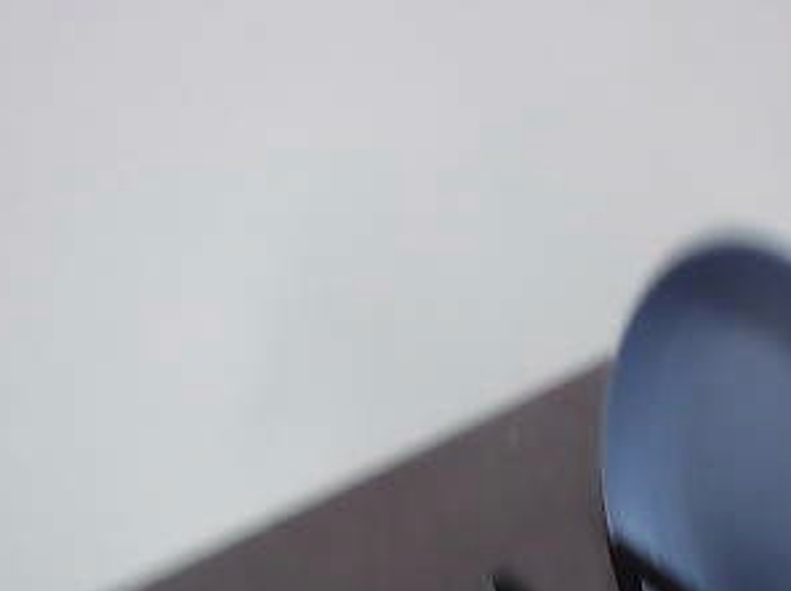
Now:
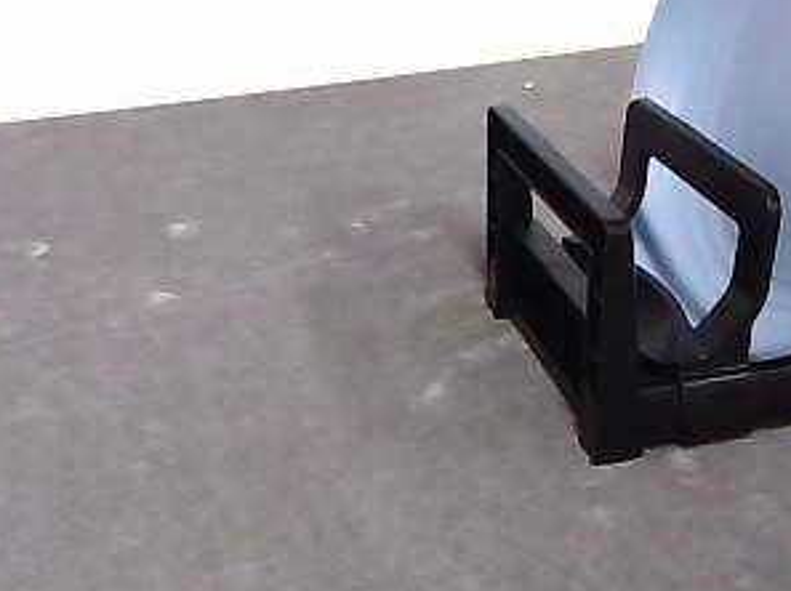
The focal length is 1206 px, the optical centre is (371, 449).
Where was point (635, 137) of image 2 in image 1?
[622, 564]
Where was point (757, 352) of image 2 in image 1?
out of view
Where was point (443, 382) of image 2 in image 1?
out of view
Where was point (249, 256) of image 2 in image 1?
out of view
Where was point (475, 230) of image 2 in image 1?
out of view
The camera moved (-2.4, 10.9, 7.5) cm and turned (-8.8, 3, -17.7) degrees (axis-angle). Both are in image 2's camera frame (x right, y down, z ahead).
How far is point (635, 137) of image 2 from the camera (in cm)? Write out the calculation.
Match in image 1: (622, 564)
Lens distortion: small
Without the rotation = (622, 564) rotated by (8.8, -3, 17.7) degrees = (538, 441)
Shift in y = 441 - 137 = 304 px
Pixels from centre = 441 - 449 = -8 px
Depth = (focal length * move down - pixels from centre * move ahead) / shift = (1206 * 10.9 - (-8) * 7.5) / 304 = (13145.4 - (-60)) / 304 = 13205.4 / 304 = 43.4 cm
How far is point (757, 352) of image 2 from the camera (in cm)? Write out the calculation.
Match in image 1: out of view, so can't triangulate
Estimated depth: about 37.6 cm
